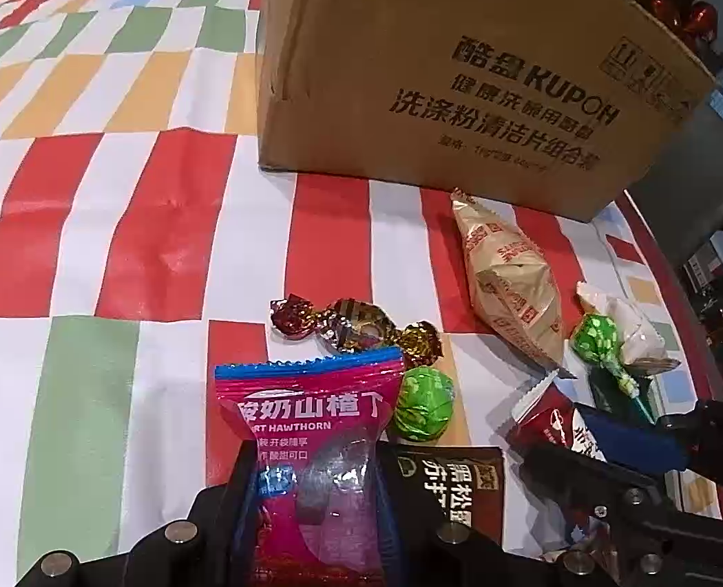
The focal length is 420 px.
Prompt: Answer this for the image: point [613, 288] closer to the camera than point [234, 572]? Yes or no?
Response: No.

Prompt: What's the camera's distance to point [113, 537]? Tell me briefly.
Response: The camera sees point [113, 537] at a depth of 10 cm.

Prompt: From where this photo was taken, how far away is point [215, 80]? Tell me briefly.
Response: Point [215, 80] has a depth from the camera of 24 cm.

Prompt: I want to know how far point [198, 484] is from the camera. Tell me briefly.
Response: In camera coordinates, point [198, 484] has a depth of 12 cm.

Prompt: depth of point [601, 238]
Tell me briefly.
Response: Point [601, 238] is at a depth of 28 cm.

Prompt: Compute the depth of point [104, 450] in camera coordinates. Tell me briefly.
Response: The distance between the lens and point [104, 450] is 11 cm.

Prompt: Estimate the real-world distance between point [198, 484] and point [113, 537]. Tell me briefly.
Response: The real-world distance between point [198, 484] and point [113, 537] is approximately 3 cm.

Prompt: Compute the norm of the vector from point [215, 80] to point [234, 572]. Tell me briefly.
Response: The actual distance between point [215, 80] and point [234, 572] is close to 27 cm.

